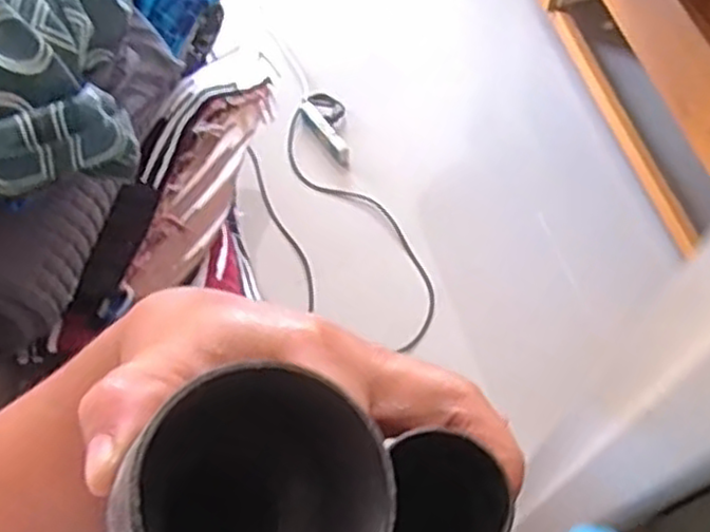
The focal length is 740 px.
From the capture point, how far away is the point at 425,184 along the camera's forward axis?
5.825 feet

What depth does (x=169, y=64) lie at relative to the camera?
80.2cm

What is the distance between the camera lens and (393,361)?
214 millimetres

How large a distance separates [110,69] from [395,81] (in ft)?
3.853

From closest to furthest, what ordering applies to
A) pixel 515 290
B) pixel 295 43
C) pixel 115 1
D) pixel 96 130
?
pixel 96 130 → pixel 115 1 → pixel 515 290 → pixel 295 43

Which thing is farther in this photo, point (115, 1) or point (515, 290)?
point (515, 290)

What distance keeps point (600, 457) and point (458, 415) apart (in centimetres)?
36.7

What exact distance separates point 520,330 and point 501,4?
2.525 feet

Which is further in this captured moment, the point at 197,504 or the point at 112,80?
the point at 112,80

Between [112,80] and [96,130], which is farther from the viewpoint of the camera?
[112,80]

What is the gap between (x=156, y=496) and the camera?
0.171 metres

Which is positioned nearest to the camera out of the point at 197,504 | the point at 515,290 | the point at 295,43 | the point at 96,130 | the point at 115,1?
the point at 197,504

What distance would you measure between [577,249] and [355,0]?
2.687 feet

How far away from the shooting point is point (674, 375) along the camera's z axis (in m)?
0.394

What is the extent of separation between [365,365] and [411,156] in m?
1.629

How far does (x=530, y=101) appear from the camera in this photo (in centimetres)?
167.1

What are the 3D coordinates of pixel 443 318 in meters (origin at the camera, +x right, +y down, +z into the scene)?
(0.199, 0.120, 1.637)

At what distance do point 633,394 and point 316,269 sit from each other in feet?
3.153

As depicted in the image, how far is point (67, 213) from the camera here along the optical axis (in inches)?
29.84

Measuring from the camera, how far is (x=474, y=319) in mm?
1589

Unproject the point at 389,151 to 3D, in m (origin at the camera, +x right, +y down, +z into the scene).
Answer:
(0.087, -0.276, 1.830)

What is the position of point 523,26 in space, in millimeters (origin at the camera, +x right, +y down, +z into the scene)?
(384, -537, 1701)

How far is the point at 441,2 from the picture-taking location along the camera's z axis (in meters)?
1.804
